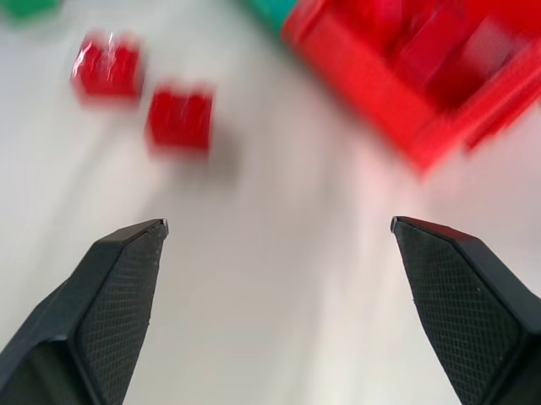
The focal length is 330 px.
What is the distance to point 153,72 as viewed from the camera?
191 millimetres

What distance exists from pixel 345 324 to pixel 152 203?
0.341ft

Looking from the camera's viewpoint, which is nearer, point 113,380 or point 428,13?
point 113,380

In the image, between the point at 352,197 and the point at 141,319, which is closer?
the point at 141,319

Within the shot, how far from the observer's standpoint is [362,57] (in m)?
0.182

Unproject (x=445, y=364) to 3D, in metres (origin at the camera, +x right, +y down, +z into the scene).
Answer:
(0.041, 0.038, 0.076)

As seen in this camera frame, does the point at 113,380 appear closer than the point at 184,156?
Yes

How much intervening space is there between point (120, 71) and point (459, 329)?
19.2cm

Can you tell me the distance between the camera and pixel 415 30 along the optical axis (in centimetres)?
17.8

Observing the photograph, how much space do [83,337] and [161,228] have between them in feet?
0.143

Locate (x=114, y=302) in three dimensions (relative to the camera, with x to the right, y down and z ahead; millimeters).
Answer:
(-30, 20, 67)

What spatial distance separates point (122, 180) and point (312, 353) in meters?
0.118

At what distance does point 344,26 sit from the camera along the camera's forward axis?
18.5 cm

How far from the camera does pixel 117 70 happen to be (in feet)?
0.595

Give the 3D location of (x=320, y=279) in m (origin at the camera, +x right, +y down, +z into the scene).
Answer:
(0.026, 0.036, 0.155)

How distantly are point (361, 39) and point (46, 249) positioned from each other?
0.623 ft

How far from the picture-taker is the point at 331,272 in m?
0.157

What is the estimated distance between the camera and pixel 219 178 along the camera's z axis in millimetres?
168

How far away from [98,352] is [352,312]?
11.5cm

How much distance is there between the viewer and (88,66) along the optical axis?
179 mm

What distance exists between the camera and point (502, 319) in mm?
60
